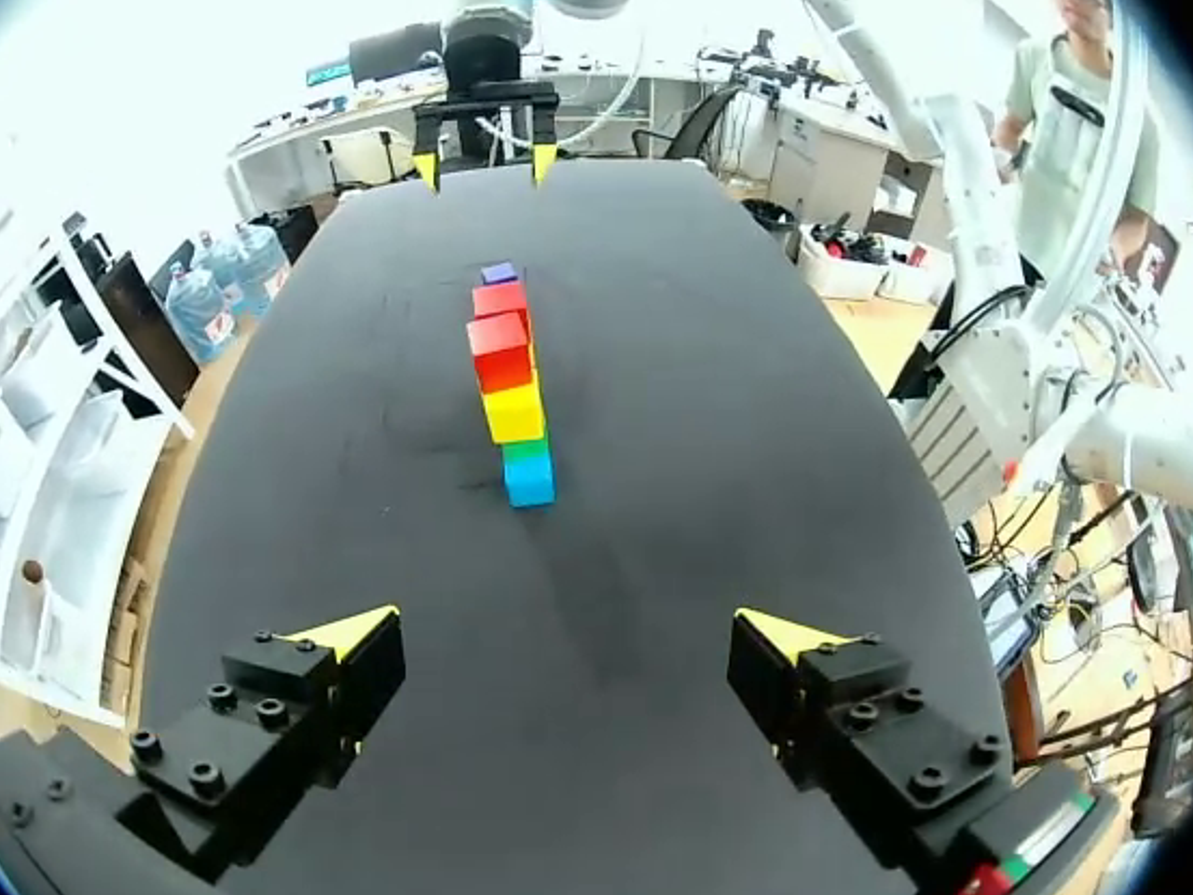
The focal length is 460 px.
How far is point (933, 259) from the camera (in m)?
1.542
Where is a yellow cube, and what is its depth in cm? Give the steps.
Location: (512, 408)
Opposite edges: (488, 416), (541, 405)
Size in pixels = sqrt((541 - 488)^2 + (416 - 405)^2) = 54 px
Real size ≈ 3.0 cm
Distance from the camera = focal length * real size / size in pixels = 460 * 3.0 / 54 = 25.6 cm
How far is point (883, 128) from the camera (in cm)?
163.1
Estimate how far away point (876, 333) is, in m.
1.579
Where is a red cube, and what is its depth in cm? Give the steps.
Location: (497, 341)
Opposite edges: (472, 358), (527, 346)
Size in pixels = sqrt((527 - 472)^2 + (358 - 346)^2) = 56 px
Real size ≈ 2.9 cm
Distance from the camera = focal length * real size / size in pixels = 460 * 2.9 / 56 = 23.8 cm
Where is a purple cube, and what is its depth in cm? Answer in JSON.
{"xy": [503, 272], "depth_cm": 43.2}
